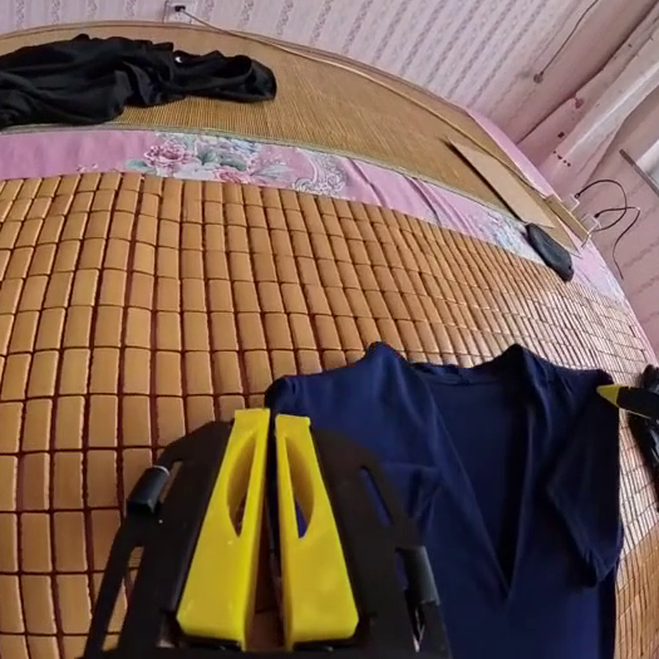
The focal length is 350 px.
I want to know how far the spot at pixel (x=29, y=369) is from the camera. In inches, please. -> 9.2 inches
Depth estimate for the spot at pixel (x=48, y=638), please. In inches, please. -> 4.9 inches
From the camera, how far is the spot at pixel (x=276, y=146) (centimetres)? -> 60.4 centimetres
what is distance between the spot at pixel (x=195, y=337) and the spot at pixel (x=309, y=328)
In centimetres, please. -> 12.2 centimetres
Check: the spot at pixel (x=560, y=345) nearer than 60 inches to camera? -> yes
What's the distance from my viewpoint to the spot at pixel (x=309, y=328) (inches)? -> 15.0 inches
